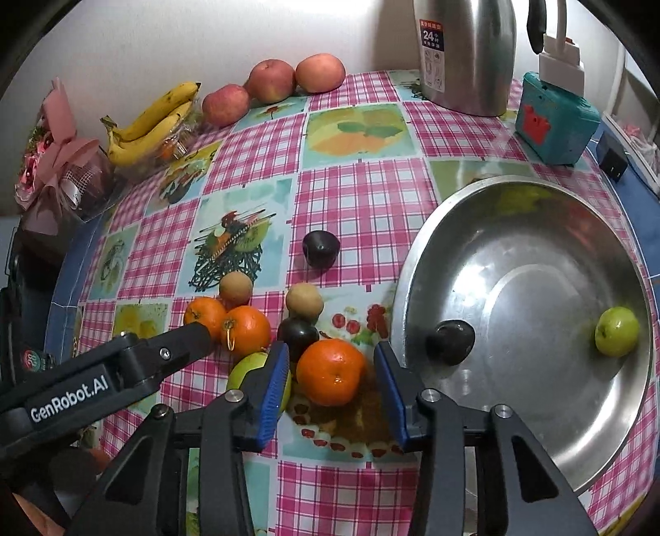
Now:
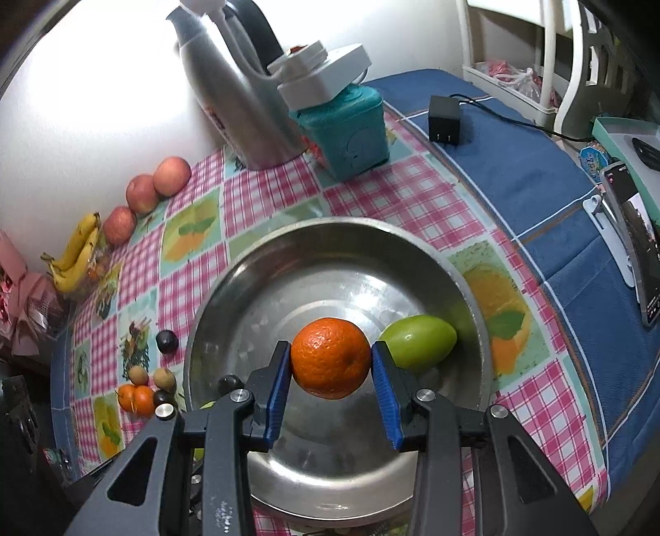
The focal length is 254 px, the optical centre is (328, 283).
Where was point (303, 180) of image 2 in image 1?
[508, 142]
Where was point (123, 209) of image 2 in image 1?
[239, 88]
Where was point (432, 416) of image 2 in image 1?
on the gripper
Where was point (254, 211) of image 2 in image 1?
[460, 145]
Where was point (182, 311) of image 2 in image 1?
[350, 217]
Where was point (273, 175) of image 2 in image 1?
[471, 121]
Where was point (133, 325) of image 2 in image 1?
[232, 216]
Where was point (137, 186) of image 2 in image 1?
[270, 69]
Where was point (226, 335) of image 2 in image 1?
[447, 266]
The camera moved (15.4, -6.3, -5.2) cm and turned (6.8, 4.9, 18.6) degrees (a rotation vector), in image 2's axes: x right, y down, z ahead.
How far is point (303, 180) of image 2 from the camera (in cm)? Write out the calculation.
In image 1: (508, 142)
Lens distortion: too large to triangulate
Depth by eye ~ 28.0 cm
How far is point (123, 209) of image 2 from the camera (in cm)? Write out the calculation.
In image 1: (239, 88)
Lens distortion: too large to triangulate
Depth by eye ~ 35.9 cm
